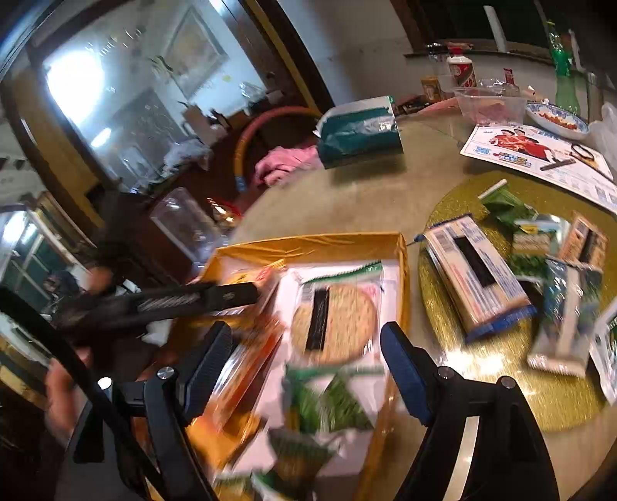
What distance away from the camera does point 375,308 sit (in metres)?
0.178

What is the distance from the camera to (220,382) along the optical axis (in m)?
0.159

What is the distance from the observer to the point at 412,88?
1093 mm

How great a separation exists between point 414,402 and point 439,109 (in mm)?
583

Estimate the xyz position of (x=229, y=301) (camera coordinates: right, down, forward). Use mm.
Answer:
(-54, 29, 161)

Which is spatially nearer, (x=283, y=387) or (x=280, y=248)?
(x=283, y=387)

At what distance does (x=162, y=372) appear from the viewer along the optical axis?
0.069m

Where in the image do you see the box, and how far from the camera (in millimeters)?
(308,244), 235 millimeters

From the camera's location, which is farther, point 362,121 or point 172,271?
point 172,271

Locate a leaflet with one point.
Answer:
(540, 153)

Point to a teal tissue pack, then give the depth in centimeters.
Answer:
(358, 135), 33.1 centimeters

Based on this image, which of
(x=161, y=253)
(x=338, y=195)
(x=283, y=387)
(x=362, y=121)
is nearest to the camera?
(x=283, y=387)

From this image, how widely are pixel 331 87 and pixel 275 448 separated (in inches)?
77.90

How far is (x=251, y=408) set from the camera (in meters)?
0.168

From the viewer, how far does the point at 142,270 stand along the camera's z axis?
1037 mm

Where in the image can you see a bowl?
(555, 119)

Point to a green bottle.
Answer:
(563, 77)

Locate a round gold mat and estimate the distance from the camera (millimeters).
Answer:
(501,347), 129 millimeters

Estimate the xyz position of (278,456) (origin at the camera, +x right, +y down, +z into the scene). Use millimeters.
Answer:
(-19, 138, 126)

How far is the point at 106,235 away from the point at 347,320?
0.607 ft

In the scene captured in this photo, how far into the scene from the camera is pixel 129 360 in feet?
0.397

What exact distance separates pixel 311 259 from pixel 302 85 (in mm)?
1557

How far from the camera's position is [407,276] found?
166 millimetres
